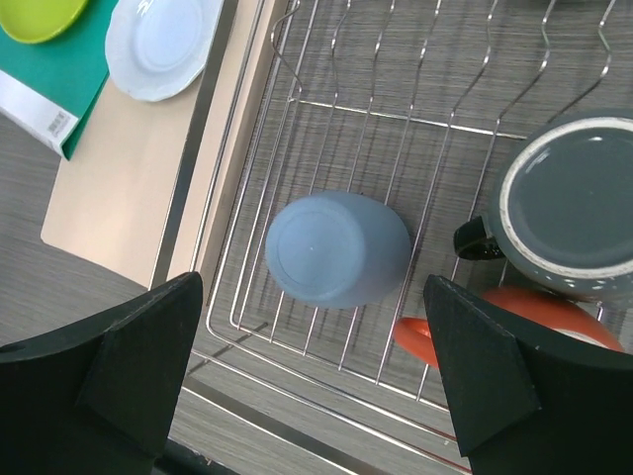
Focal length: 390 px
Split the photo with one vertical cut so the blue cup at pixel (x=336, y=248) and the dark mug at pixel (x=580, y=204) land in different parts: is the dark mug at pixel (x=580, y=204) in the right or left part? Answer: right
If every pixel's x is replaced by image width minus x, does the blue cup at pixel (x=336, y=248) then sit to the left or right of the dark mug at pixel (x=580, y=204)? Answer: right
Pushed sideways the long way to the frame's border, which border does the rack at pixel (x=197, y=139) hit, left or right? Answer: right
